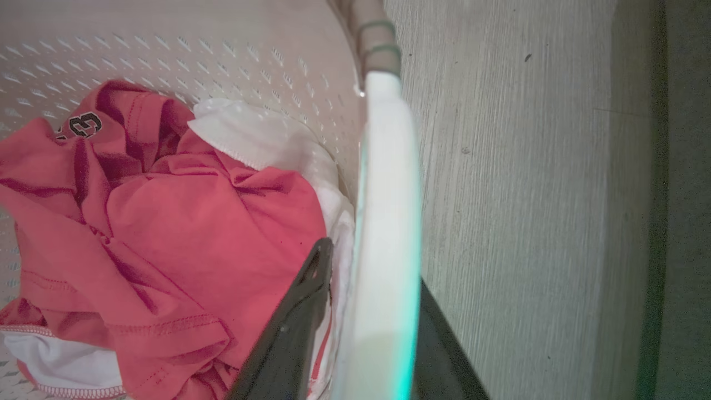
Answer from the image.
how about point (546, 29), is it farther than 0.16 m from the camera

yes

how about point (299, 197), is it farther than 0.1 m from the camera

yes

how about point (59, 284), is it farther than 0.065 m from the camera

yes

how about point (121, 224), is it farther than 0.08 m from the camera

yes

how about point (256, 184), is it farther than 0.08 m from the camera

yes

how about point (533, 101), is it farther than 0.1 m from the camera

yes

